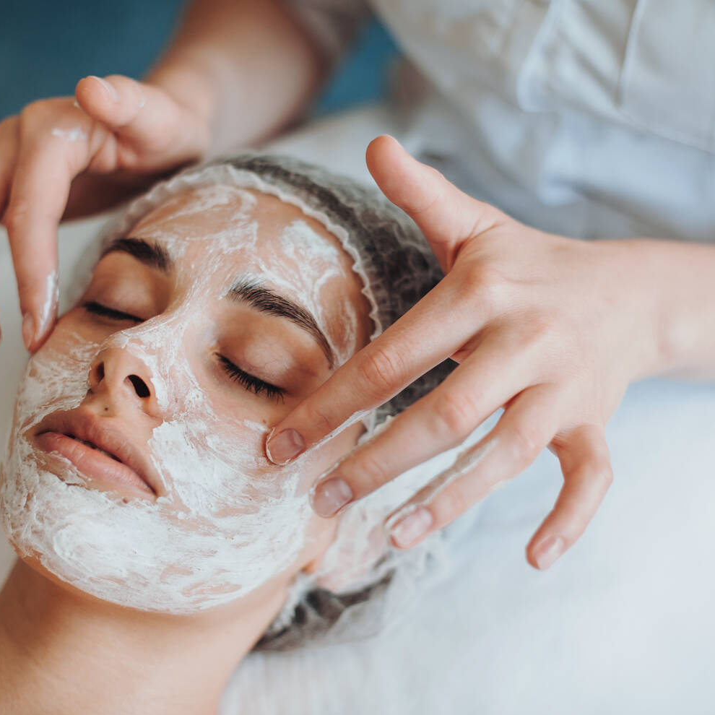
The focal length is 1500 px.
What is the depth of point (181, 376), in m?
0.522
